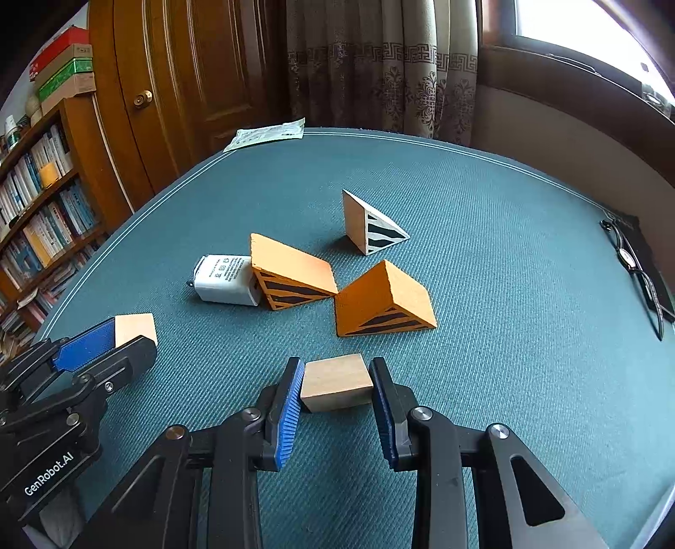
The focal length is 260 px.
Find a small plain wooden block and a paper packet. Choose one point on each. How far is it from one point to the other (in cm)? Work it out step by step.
Small plain wooden block: at (336, 381), depth ≈ 10.8 cm
Paper packet: at (270, 133), depth ≈ 39.4 cm
Difference in the image plane ≈ 35.7 cm
Depth difference = 39.4 - 10.8 = 28.6 cm
Straight-line distance = √(difference in the image plane² + depth difference²) = √(35.7² + 28.6²) = 45.7 cm
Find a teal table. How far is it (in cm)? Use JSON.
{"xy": [484, 236], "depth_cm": 19.2}
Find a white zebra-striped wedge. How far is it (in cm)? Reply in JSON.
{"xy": [369, 225], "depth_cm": 16.3}
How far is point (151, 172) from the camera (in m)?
0.73
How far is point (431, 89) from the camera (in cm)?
40.7
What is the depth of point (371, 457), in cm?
10.2
